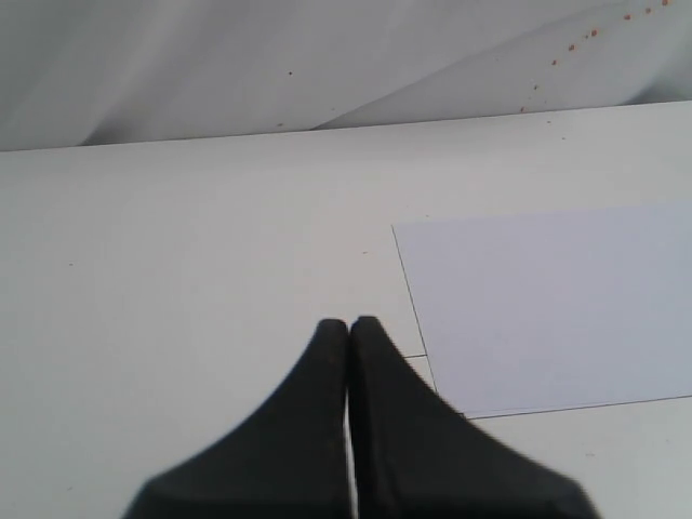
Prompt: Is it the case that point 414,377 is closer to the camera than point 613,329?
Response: yes

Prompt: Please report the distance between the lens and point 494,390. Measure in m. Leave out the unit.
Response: 0.338

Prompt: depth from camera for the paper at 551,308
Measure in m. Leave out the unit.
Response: 0.395

